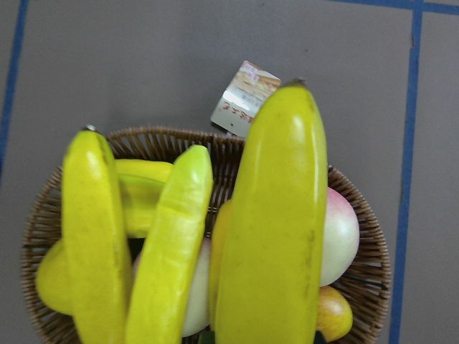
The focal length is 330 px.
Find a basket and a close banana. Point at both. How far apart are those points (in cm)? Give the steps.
Basket: pixel (363, 284), depth ≈ 29.3 cm
Close banana: pixel (271, 259), depth ≈ 13.7 cm
Difference in the image plane ≈ 12.0 cm
Depth difference = 29.3 - 13.7 = 15.6 cm
Total distance = √(difference in the image plane² + depth difference²) = √(12.0² + 15.6²) = 19.7 cm
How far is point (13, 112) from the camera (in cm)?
33.5
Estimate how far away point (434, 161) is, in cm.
33.1
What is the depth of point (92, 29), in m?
0.340
